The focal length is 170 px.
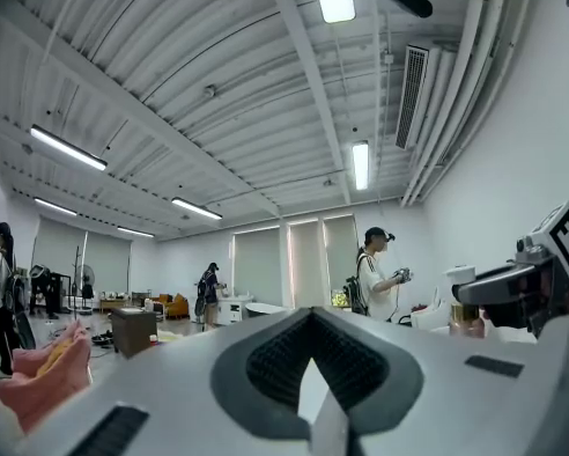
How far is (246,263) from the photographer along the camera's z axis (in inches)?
184.70

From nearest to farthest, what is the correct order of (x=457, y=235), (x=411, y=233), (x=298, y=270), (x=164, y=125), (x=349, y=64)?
(x=349, y=64)
(x=164, y=125)
(x=457, y=235)
(x=411, y=233)
(x=298, y=270)

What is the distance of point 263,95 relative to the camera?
1.470 m

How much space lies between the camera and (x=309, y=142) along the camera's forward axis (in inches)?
84.18

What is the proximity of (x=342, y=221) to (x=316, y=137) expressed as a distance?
2391 millimetres

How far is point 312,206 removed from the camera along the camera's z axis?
3943mm

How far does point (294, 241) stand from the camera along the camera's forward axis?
435.5 centimetres

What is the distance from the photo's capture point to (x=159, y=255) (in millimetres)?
5716

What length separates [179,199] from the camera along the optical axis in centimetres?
287.1

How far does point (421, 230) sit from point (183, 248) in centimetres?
689.4

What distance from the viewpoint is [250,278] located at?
14.903 ft

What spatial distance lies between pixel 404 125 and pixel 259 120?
1621 mm

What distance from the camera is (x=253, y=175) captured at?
2.882m

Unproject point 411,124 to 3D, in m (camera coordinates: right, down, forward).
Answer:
(1.300, -1.103, 1.371)

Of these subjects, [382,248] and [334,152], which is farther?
[334,152]

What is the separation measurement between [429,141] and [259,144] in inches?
83.25

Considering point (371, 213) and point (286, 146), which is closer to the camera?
point (286, 146)

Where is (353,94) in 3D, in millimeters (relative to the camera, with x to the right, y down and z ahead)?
(650, -1346, 1389)

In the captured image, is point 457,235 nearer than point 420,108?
No

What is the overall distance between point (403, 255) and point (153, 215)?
20.274ft

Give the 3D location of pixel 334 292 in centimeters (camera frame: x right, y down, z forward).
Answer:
(110.4, 145.6, 367.2)

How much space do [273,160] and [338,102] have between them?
126.0 centimetres

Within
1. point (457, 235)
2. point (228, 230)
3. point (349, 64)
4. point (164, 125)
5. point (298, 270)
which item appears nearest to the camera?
point (349, 64)
